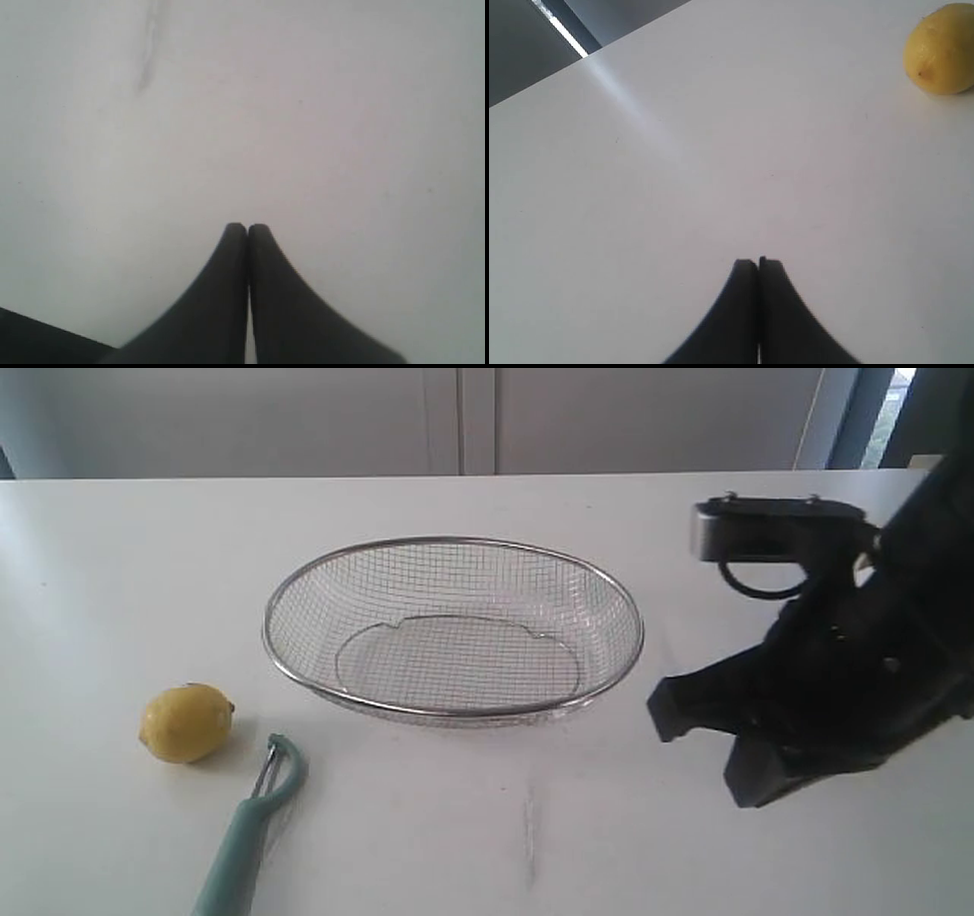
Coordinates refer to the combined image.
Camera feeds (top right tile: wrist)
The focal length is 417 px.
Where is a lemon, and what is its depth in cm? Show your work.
Position in the image: (950, 48)
Opposite edges: (930, 14), (972, 86)
Span in pixels = sqrt((972 - 930)^2 + (86 - 14)^2) = 83 px
Real span: about 5.5 cm
Depth = focal length * real span / span in pixels = 417 * 5.5 / 83 = 27.6 cm
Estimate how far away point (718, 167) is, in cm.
36.9
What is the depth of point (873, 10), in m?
0.426
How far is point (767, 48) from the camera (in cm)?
47.3
